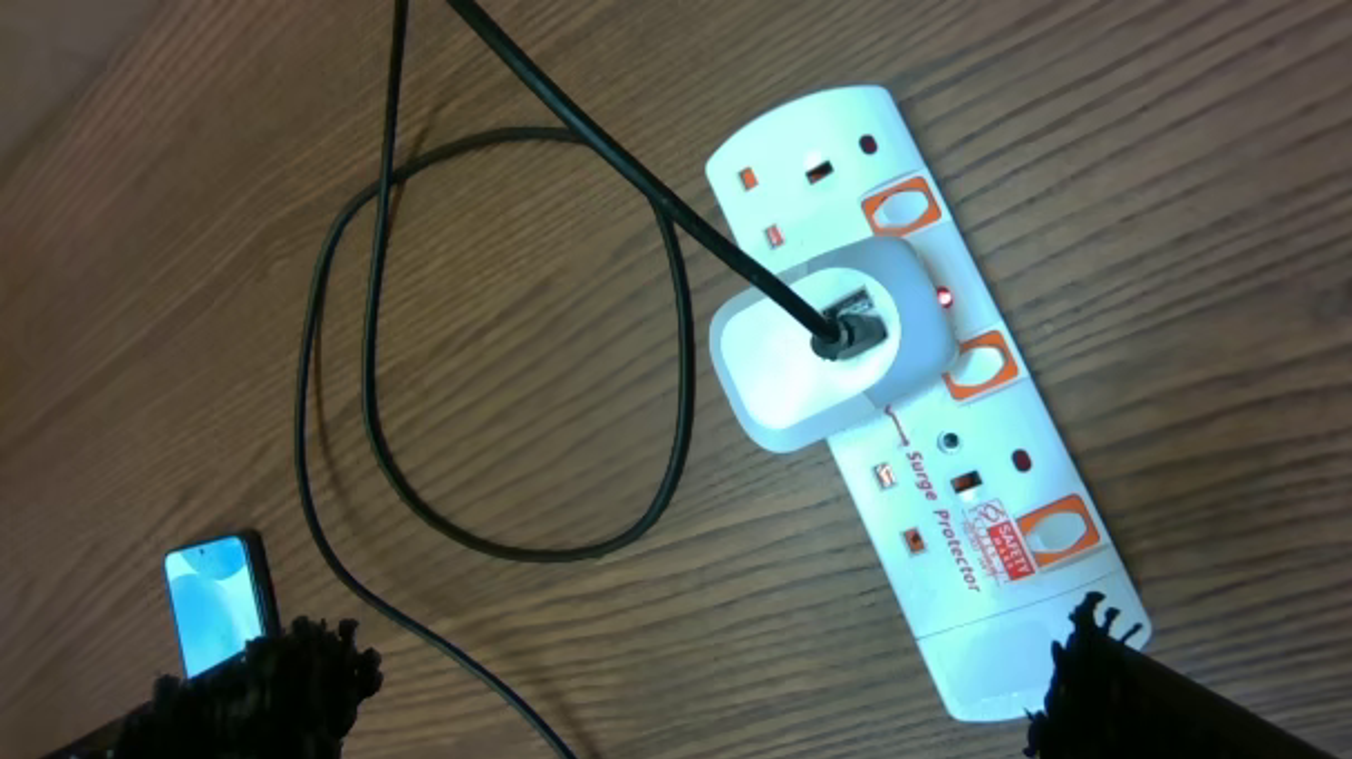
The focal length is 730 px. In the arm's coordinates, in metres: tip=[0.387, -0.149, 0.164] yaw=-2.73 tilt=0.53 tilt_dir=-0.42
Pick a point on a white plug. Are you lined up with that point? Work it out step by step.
White plug: pixel (793, 358)
Going straight down, the gripper lands at: (879, 489)
Offset right in the image ≈ -0.020 m
Offset up in the image ≈ 0.041 m
Image right, in the arm's axes = (cos(yaw), sin(yaw)) = (cos(-2.73), sin(-2.73)) = (-0.916, -0.400)
Image up, in the arm's axes = (-sin(yaw), cos(yaw)) = (0.400, -0.916)
Move = offset right · image right + offset up · image up = -0.020 · (-0.916, -0.400) + 0.041 · (0.400, -0.916) = (0.035, -0.030) m
Goal = tip + move = (0.387, -0.149) + (0.035, -0.030) = (0.422, -0.179) m
Distance to move = √(0.035² + (-0.030)²) = 0.046 m
Lined up (within 0.02 m)? 0.046 ≥ 0.02, so no
